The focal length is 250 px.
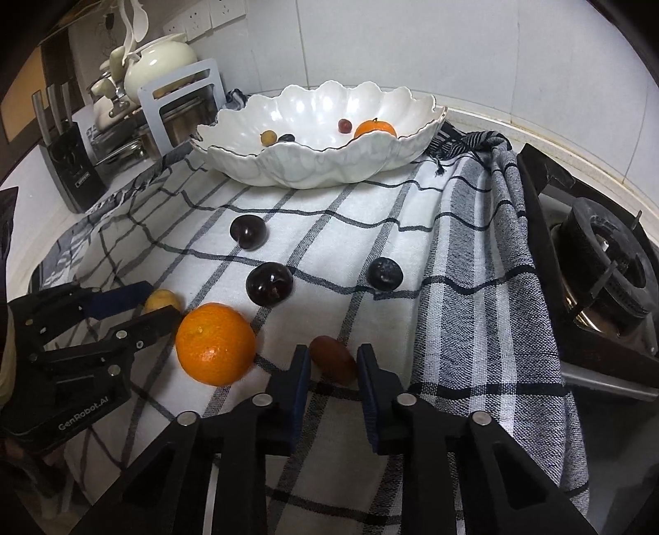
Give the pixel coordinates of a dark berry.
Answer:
[286,138]

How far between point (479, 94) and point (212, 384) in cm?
44.7

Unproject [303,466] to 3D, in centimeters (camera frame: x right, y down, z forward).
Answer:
(-1.4, 8.8, 9.8)

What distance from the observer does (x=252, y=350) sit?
4.83 inches

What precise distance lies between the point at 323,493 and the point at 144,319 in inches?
5.31

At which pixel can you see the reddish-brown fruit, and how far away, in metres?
[333,359], 0.120 metres

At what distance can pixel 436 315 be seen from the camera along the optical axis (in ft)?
0.41

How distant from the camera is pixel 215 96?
363mm

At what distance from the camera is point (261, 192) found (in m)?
0.23

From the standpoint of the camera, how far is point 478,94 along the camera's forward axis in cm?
24.6

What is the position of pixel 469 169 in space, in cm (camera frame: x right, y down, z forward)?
(13.9, -11.6, 21.3)

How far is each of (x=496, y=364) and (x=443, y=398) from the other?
33mm

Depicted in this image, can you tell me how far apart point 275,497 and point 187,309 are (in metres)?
0.13

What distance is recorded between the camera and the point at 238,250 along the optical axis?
18.8cm

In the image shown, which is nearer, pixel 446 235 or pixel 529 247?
pixel 529 247

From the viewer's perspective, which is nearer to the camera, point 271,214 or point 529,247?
point 529,247

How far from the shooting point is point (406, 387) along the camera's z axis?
0.12 metres

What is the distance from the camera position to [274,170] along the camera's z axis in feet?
0.57

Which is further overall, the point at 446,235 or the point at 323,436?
the point at 446,235
